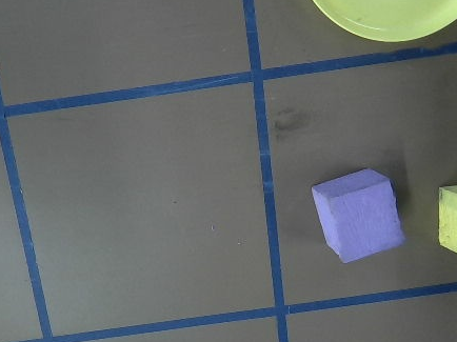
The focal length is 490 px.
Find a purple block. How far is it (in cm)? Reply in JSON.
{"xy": [356, 204], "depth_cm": 42.1}
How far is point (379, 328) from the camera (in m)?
0.516
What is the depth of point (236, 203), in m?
0.482
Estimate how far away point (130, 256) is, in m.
0.492
